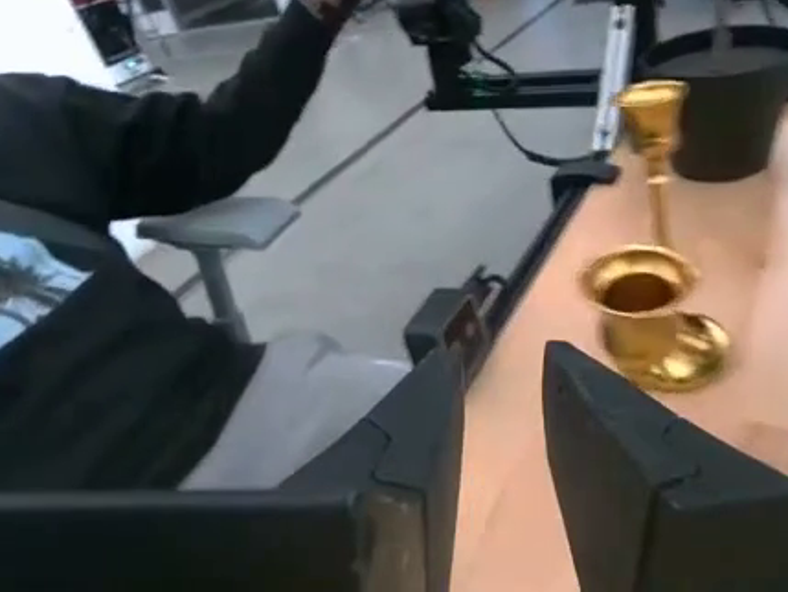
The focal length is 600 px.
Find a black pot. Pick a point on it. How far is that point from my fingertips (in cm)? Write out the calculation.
Where the fingertips would meet: pixel (507, 365), depth ≈ 10.9 cm
Black pot: pixel (739, 79), depth ≈ 42.6 cm
Forward = object depth - fingertip depth = 42.6 - 10.9 = 31.7 cm
Right of the fingertips ≈ 19.8 cm
Down from the fingertips ≈ -15.2 cm
Straight-line distance = √(forward² + right² + down²) = √(31.7² + 19.8² + (-15.2)²) = 40.3 cm
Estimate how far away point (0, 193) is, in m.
0.601
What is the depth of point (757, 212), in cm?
44.8
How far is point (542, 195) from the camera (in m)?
2.192
